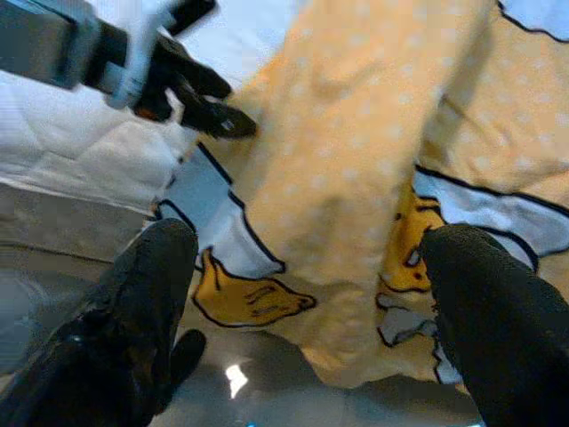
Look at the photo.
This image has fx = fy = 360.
1. Which of these is closer to the viewer: the surface at (312, 342) or the surface at (476, 82)? Answer in a sentence.
Between the surface at (476, 82) and the surface at (312, 342), the nearer to the camera turns out to be the surface at (476, 82).
2. I need to know: is the surface at (411, 299) nearer the camera than the surface at (201, 17) is? Write 1 for yes and 0 for no.
0
3. Along the viewing direction, how far away is the surface at (489, 403)? Measure in cm. Answer in a sentence.
Relative to the camera, the surface at (489, 403) sits at a depth of 7.1cm.
4. 74cm — is the surface at (258, 75) closer than that to the camera? Write 1 for yes and 0 for no.
1
5. Say the depth of the surface at (313, 98). Measure in cm. Answer in a sentence.
As far as I can tell, the surface at (313, 98) is 31.9cm from the camera.
6. Roughly how far is the surface at (411, 299) from the surface at (258, 75) in the actual scene? Measure in cm. Answer in a sentence.
In the real scene, the surface at (411, 299) and the surface at (258, 75) are separated by 25.9cm, point to point.
